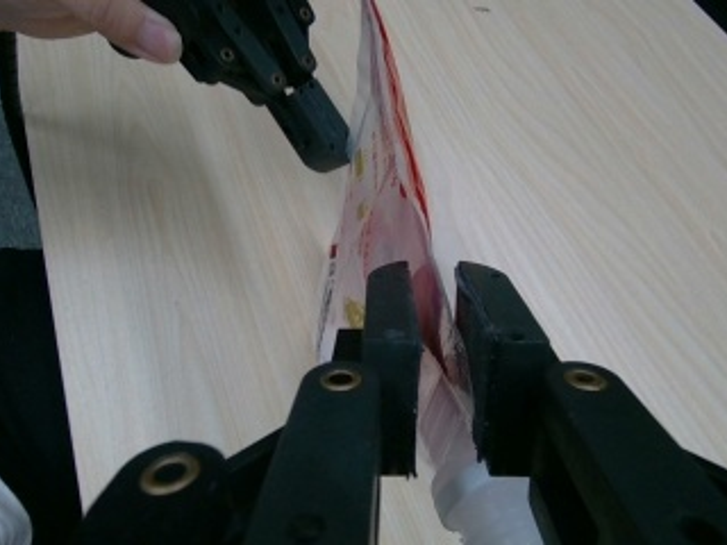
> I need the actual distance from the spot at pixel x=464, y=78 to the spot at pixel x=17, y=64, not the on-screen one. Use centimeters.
33.8
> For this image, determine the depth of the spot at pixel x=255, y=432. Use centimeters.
26.9
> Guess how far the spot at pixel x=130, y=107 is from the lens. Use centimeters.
36.5
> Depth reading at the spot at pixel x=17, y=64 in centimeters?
37.5
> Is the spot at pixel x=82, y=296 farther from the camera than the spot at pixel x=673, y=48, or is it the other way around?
spot at pixel x=673, y=48
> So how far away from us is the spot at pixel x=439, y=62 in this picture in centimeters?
40.4
